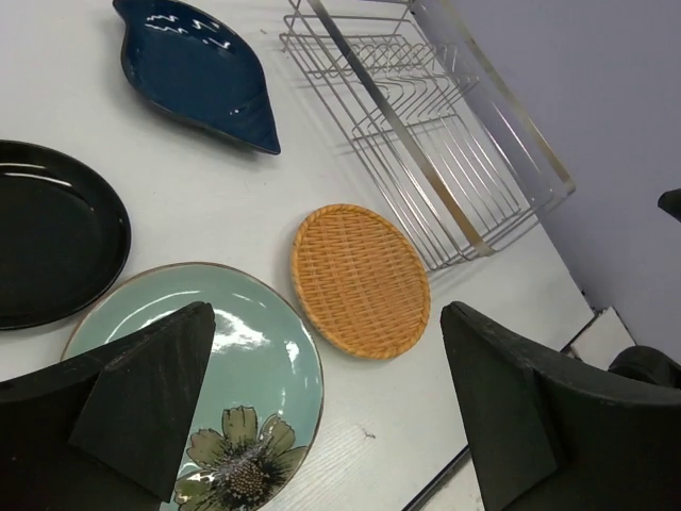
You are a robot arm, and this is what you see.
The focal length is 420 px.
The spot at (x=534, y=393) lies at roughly 0.080m from the camera.
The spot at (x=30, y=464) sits 0.064m from the camera.
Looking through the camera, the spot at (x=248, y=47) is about 0.486m away.
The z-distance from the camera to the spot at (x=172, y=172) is 0.395m.
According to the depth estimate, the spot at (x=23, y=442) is 0.063m from the camera.
